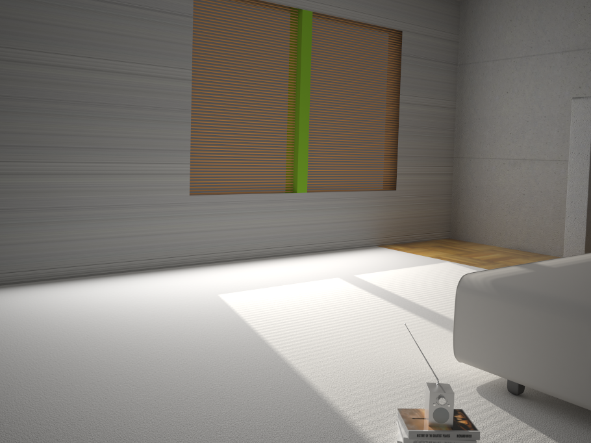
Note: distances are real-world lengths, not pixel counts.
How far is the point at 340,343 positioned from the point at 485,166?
4643mm

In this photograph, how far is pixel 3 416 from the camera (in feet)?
7.75

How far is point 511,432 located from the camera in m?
2.38

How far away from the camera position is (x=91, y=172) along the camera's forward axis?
4.78 m

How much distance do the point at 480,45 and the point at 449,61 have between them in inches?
16.3

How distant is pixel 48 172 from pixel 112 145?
1.88 feet

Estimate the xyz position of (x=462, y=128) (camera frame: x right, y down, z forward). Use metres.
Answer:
(2.19, -1.22, 7.51)

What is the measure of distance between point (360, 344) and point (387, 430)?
102cm

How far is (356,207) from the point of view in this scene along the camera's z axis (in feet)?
21.9

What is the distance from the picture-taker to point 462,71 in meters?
7.44

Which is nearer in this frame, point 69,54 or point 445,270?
point 69,54

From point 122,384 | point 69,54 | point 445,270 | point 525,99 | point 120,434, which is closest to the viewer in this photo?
point 120,434

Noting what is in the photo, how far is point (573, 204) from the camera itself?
545 cm

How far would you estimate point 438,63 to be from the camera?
726cm

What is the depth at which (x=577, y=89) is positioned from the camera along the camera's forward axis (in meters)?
6.29

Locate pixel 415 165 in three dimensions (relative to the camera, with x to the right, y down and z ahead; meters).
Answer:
(1.52, -0.70, 7.22)

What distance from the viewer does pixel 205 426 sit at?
7.69 feet

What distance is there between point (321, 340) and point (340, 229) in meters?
3.21

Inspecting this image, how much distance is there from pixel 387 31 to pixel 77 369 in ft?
18.3

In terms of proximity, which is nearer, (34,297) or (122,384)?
(122,384)

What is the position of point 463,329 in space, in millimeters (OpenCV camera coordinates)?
(816, 520, 2846)

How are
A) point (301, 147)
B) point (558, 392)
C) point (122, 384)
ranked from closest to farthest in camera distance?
point (558, 392) < point (122, 384) < point (301, 147)

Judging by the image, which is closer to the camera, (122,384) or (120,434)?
(120,434)
